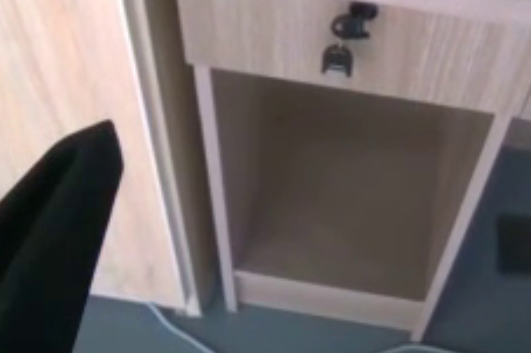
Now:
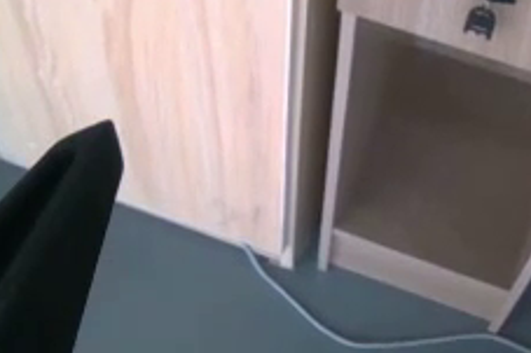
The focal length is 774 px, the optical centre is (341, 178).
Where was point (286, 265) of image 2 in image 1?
[194, 313]
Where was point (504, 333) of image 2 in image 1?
[427, 340]
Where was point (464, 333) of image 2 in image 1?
[388, 348]
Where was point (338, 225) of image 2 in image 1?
[238, 267]
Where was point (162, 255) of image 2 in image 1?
hidden
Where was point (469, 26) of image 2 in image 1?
[326, 66]
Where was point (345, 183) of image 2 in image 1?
[236, 227]
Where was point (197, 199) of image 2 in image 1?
hidden
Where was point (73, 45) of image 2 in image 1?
out of view
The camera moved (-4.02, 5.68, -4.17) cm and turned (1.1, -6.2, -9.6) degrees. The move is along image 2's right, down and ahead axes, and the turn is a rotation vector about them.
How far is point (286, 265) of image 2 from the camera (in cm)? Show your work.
Match in image 1: (194, 313)
Lens distortion: small
Corrected for the turn = (194, 313) rotated by (-1.1, 6.2, 9.6) degrees = (257, 307)
Disparity in y = 307 - 265 = 42 px
Pixels from centre = 307 - 178 = 129 px
Depth = (focal length × move down - pixels from centre × move ahead) / disparity = (774 × 5.68 - 129 × (-4.17)) / 42 = (4396.32 - (-537.93)) / 42 = 4934.25 / 42 = 117.5 cm
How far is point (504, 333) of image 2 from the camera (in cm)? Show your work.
Match in image 1: (427, 340)
Lens distortion: small
Corrected for the turn = (427, 340) rotated by (-1.1, 6.2, 9.6) degrees = (483, 378)
Disparity in y = 378 - 333 = 45 px
Pixels from centre = 378 - 178 = 200 px
Depth = (focal length × move down - pixels from centre × move ahead) / disparity = (774 × 5.68 - 200 × (-4.17)) / 45 = (4396.32 - (-834)) / 45 = 5230.32 / 45 = 116.2 cm
